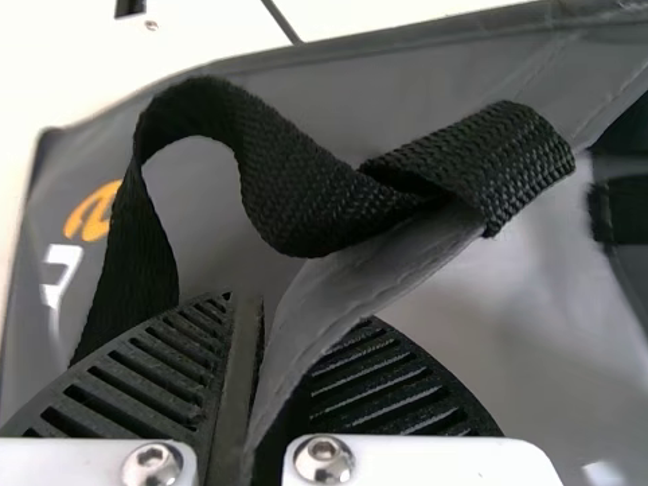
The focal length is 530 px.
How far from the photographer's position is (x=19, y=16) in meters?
0.487

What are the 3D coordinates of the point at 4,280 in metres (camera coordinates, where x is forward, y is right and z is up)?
(0.423, -0.265, -0.031)

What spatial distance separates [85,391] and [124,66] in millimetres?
541

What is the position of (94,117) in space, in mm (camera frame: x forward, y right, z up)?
(500, -222, 121)

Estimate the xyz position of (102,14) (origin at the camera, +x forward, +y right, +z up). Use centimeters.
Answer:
(54.9, -23.4, 24.2)

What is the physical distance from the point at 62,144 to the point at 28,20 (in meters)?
0.131

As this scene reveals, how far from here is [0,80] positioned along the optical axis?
0.486 metres

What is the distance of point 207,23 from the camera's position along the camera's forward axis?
0.628 metres

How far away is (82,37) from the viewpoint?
54.2 centimetres

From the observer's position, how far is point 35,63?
50.7 centimetres

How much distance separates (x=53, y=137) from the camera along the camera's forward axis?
1.587 ft

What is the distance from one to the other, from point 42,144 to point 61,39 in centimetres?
12.9

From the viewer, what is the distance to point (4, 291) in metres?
0.420

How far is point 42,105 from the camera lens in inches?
19.47

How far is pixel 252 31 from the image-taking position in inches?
25.77
